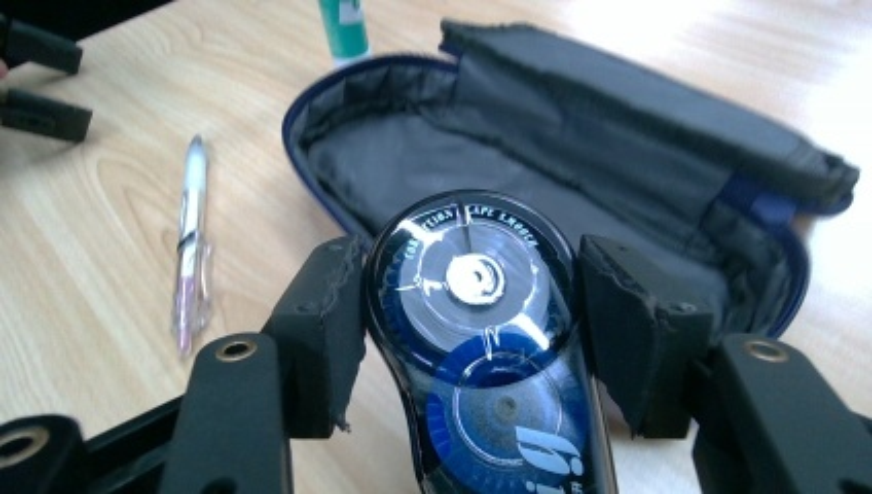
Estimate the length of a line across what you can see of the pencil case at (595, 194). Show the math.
Real span ≈ 21.5 cm
Edge pixels: (396, 55), (785, 328)
Apparent span = √((785 - 396)² + (328 - 55)²) = 475 px
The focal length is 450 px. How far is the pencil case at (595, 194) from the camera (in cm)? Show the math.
Distance = focal length · real span / apparent span = 450 · 21.5 / 475 = 20.4 cm
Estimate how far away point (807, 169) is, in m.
0.159
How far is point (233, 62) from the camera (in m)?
0.339
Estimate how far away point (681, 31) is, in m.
0.322
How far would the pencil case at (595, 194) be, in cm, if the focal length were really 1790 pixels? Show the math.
Distance = focal length · real span / apparent span = 1790 · 21.5 / 475 = 81.0 cm
